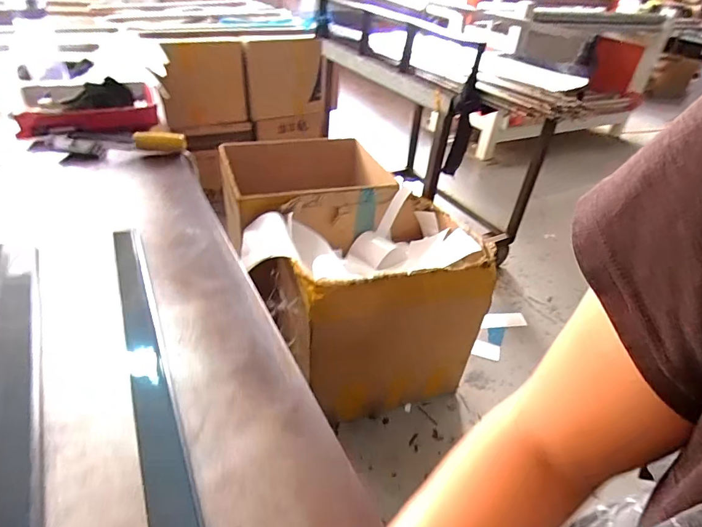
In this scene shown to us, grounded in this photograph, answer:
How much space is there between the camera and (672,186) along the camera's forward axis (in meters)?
0.160

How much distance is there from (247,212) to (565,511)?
113.0 cm

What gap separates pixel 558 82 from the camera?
2.044 m

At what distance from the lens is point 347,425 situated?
4.289 ft

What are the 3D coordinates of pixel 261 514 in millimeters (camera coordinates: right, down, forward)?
(-80, 225, 382)

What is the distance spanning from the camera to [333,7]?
188.8cm

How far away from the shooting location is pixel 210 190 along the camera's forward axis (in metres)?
2.210

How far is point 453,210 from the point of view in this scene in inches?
84.04

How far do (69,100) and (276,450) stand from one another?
112.6cm

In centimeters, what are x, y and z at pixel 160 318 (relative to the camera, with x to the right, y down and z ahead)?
(-24.7, 7.2, 55.8)

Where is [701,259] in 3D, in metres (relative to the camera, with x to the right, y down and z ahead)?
(0.124, -0.001, 0.150)

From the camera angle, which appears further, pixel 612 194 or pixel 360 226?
pixel 360 226

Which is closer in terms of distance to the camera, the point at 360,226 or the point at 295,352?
the point at 295,352

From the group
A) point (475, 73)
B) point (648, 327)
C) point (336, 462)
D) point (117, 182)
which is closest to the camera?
point (648, 327)

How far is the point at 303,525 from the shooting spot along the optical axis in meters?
0.379

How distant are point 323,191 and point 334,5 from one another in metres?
1.042

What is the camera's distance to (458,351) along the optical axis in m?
1.299

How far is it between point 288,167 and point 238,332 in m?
1.235

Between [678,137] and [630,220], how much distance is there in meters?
0.034

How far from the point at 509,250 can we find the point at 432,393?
913 millimetres

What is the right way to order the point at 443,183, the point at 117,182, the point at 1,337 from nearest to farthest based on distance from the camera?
the point at 1,337, the point at 117,182, the point at 443,183

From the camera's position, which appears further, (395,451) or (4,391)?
(395,451)

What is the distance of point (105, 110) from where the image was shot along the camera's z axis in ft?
3.408
